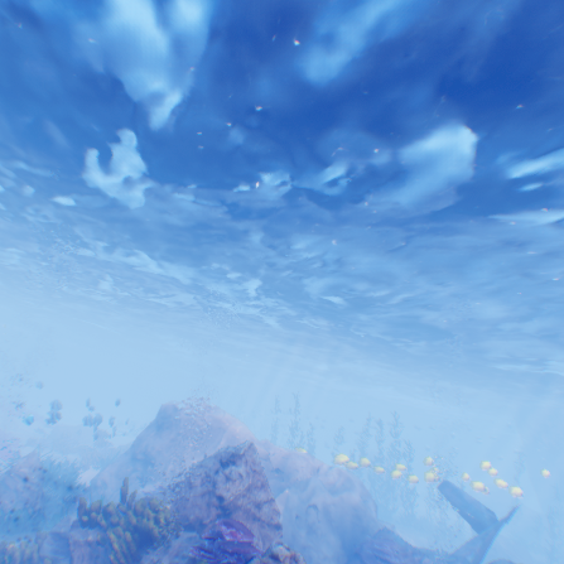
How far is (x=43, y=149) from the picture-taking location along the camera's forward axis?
45.5ft

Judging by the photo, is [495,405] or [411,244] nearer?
[411,244]

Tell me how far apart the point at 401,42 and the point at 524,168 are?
195 inches

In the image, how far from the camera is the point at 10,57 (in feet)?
32.9

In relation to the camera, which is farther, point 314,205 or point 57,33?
point 314,205

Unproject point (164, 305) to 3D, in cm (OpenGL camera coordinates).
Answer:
(-1025, -211, -3418)

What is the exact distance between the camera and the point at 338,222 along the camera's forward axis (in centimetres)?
1502

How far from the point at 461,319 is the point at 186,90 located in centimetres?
1875

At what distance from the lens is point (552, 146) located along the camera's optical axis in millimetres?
9893

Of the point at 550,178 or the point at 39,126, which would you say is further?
the point at 39,126

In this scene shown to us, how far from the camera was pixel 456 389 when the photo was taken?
147ft

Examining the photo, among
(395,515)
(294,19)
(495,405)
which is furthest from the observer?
(495,405)

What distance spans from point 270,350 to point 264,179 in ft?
110

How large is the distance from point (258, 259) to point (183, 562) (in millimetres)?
14136

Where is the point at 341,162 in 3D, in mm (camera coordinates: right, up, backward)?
(1629, 3382, -11717)

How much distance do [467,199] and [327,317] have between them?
1603 cm

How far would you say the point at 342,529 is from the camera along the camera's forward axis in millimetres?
15723

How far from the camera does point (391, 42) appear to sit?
8.06 meters

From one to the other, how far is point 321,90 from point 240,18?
2321 mm

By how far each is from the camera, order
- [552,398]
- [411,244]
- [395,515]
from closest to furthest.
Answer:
[411,244] < [395,515] < [552,398]

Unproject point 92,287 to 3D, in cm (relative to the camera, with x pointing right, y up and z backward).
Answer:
(-1595, -45, -3276)

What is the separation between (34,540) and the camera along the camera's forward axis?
37.2ft

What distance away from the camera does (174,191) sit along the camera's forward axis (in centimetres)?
1499
